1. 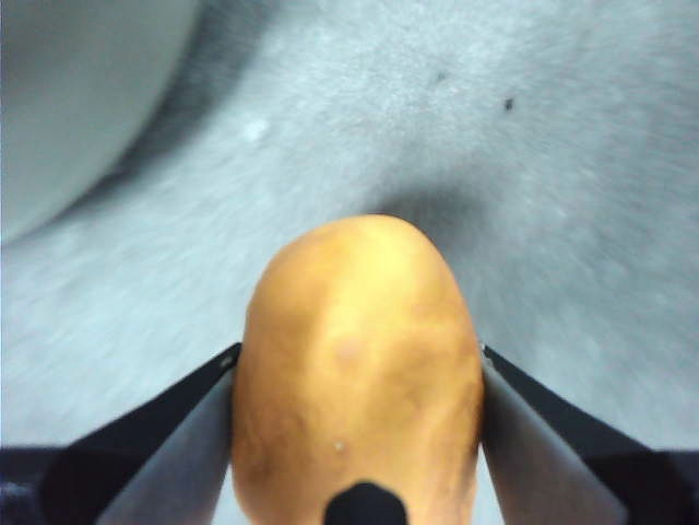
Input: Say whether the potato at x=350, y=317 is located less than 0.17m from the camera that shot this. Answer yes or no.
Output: Yes.
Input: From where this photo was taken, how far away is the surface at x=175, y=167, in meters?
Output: 0.181
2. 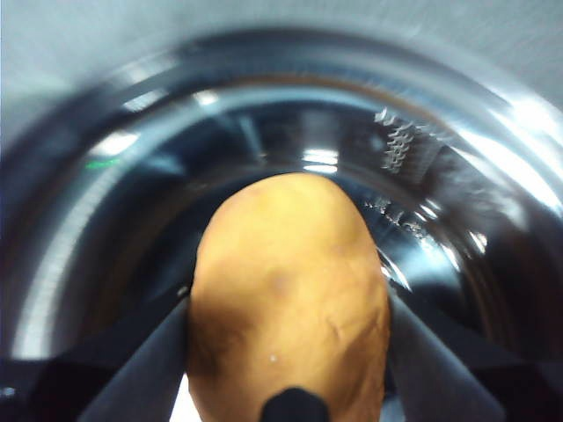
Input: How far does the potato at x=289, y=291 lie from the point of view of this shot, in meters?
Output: 0.094
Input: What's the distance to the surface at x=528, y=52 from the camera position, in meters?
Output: 0.278
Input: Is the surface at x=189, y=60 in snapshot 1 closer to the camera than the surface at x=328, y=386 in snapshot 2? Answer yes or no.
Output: No.
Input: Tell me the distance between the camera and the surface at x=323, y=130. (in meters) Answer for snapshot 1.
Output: 0.174
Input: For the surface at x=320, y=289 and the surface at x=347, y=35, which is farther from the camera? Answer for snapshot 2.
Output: surface at x=347, y=35
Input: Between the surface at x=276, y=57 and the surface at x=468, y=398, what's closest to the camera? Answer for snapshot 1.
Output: surface at x=468, y=398
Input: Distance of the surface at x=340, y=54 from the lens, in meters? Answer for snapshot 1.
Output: 0.172
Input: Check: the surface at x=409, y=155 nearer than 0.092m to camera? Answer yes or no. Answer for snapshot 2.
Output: No.
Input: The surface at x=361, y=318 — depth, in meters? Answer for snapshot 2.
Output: 0.096
